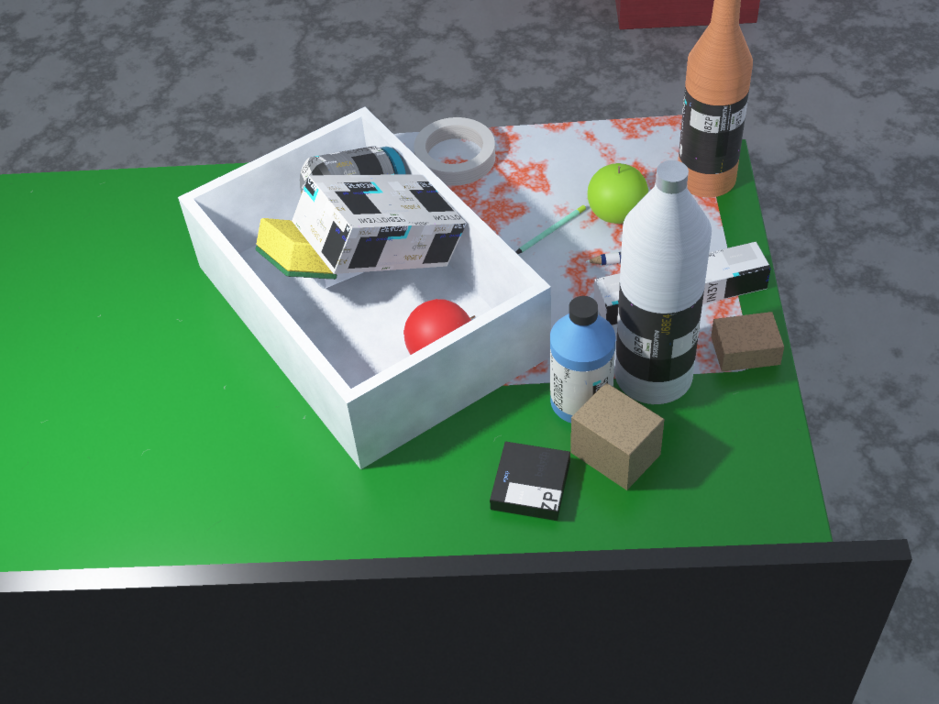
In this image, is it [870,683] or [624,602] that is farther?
[870,683]

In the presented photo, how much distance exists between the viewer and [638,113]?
276.8 cm

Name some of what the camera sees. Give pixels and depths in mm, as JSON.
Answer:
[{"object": "box", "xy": [530, 480], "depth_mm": 1363}, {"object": "bottle", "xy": [579, 357], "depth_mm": 1343}]

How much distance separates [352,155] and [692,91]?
0.409 m

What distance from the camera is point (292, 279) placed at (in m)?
1.587

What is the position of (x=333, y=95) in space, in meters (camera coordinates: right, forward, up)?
(-0.301, 2.859, 0.566)

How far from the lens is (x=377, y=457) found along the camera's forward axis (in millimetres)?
1412

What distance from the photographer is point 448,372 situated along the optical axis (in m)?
1.389

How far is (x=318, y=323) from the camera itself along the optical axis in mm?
1540

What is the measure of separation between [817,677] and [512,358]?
0.464m

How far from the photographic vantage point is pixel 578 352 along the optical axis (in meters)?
1.342

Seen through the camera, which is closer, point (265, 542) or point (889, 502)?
point (265, 542)

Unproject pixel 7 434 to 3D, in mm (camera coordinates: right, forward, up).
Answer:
(-523, 1464, -93)

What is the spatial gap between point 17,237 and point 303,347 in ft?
1.718

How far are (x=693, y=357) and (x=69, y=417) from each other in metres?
0.707

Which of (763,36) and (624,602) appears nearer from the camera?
(624,602)

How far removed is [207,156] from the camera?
2.755 metres

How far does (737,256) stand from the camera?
152.5 cm
